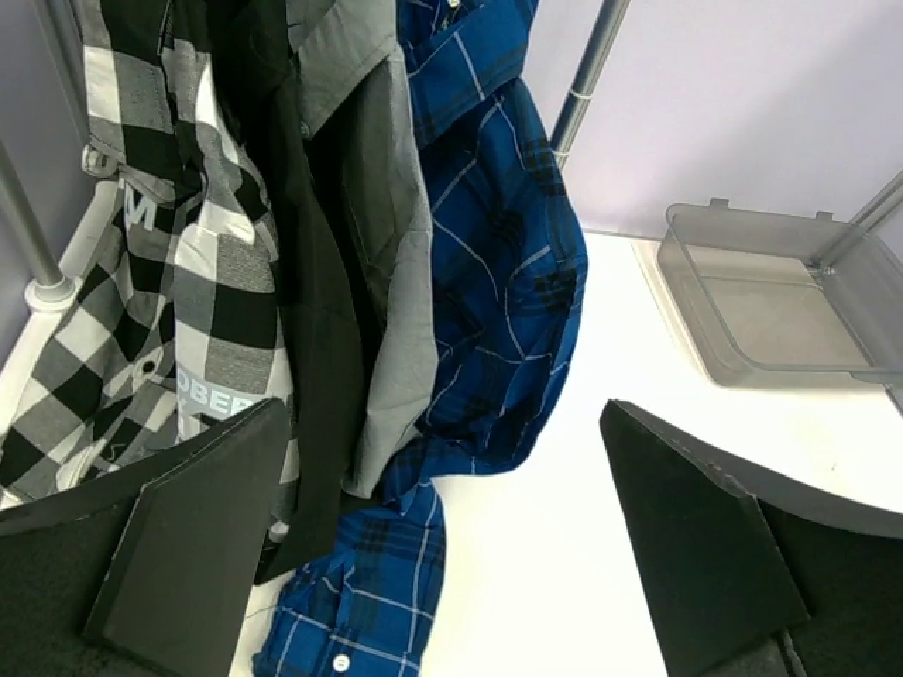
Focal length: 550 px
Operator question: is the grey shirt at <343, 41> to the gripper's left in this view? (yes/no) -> yes
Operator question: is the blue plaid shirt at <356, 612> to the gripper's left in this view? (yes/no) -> yes
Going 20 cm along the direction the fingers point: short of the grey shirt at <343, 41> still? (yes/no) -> yes
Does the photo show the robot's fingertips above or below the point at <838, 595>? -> above
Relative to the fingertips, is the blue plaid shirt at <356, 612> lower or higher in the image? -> lower
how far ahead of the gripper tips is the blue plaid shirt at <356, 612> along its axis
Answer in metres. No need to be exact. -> 0.05
